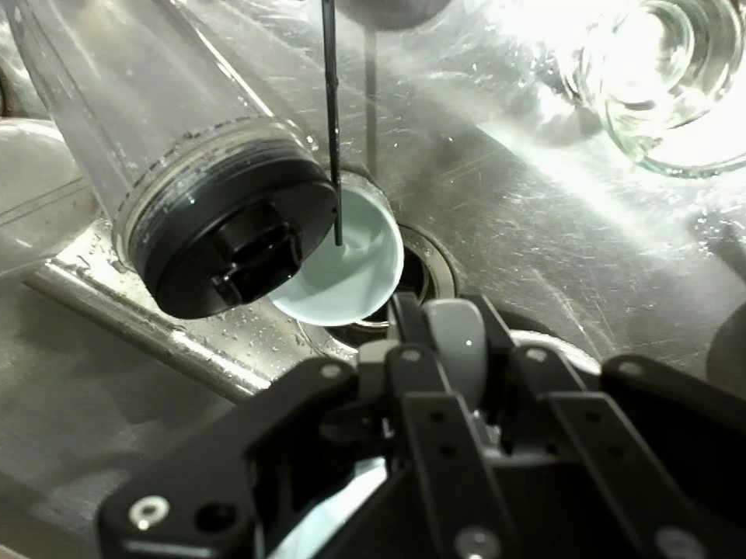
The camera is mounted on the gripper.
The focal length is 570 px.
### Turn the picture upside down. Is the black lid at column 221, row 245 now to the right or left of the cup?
Right.

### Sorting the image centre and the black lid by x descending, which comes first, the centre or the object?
The centre.

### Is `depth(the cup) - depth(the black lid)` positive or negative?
Positive.

